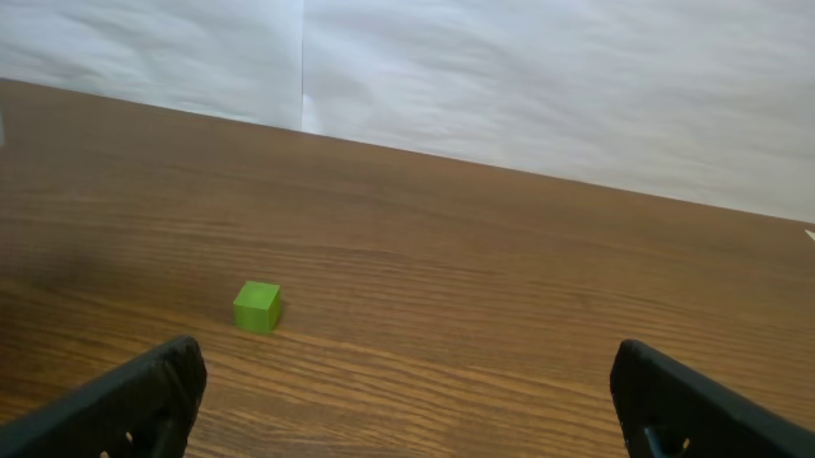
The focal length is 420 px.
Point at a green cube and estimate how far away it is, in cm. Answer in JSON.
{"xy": [256, 307], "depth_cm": 30.3}
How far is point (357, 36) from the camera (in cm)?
56.0
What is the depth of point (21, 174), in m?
0.443
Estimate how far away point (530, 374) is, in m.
0.313
